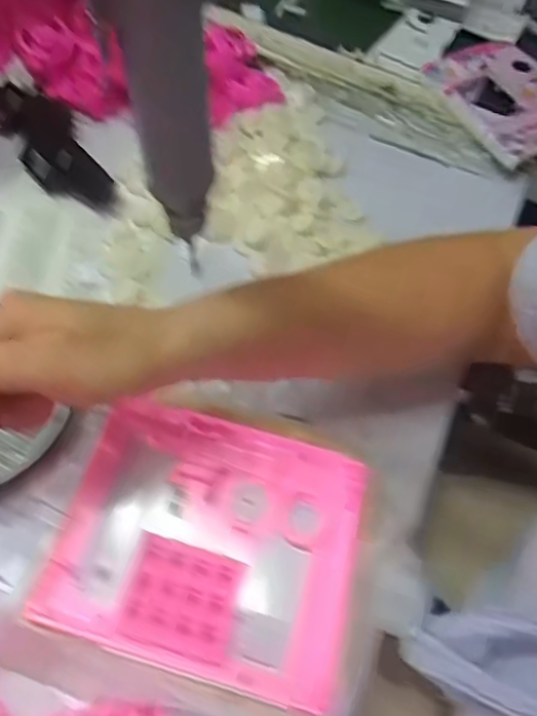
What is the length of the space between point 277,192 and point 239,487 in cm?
25.2

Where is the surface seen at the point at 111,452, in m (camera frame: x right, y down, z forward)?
(-0.097, 0.057, 0.380)

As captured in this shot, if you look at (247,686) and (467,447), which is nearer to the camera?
(247,686)

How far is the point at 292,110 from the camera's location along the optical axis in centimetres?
56.1

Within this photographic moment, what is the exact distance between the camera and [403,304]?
37.0cm

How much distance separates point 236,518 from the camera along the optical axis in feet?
1.231

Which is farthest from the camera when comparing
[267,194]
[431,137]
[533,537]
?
[431,137]

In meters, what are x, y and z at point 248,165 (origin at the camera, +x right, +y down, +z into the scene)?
(-0.017, -0.168, 0.518)

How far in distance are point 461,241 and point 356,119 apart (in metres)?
0.251

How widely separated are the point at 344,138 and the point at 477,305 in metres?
0.254

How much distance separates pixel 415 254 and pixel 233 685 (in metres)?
0.258

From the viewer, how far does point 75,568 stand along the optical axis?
0.354 meters

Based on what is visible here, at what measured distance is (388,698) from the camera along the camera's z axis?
1.396 feet

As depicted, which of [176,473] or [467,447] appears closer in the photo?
[176,473]

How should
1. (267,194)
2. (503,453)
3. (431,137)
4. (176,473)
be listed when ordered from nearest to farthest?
(176,473), (267,194), (431,137), (503,453)

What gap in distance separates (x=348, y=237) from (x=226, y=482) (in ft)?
0.753

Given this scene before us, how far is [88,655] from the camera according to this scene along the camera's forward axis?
0.336 meters

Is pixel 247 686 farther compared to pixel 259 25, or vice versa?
pixel 259 25

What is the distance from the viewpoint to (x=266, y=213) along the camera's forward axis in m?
0.502

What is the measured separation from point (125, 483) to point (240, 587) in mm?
89

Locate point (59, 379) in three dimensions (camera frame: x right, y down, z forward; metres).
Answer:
(-0.093, 0.009, 0.270)

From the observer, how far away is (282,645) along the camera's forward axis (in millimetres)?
352

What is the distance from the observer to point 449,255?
37.9cm
